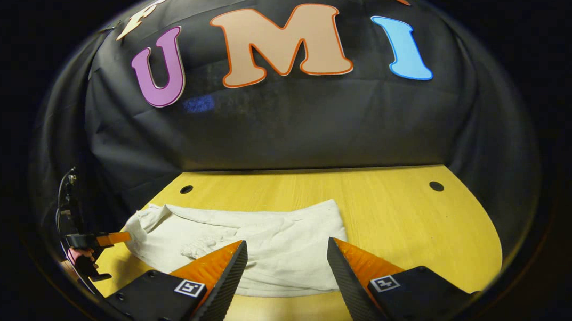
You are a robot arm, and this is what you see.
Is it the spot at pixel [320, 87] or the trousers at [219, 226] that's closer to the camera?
The trousers at [219, 226] is closer to the camera.
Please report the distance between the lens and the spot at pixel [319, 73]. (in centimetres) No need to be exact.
It's roughly 41 centimetres from the lens.
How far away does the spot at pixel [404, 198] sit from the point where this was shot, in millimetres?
The depth is 383 millimetres.
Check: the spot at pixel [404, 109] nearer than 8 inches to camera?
no
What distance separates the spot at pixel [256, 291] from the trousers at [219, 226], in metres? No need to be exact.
Estimated: 0.21 metres.
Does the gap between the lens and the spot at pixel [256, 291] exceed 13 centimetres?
yes
